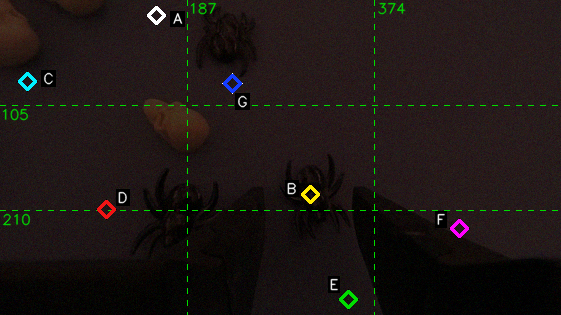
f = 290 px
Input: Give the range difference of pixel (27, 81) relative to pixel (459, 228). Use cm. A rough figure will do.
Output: -3
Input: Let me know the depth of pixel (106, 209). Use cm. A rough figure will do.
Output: 9
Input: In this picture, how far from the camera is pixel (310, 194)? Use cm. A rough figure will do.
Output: 11
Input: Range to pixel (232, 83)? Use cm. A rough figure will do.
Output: 11
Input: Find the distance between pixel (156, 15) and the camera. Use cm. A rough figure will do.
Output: 11
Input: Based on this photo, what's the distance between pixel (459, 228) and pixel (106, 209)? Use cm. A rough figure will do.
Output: 14
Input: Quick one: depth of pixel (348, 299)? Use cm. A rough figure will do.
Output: 11
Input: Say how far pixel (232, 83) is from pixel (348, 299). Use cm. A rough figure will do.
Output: 10
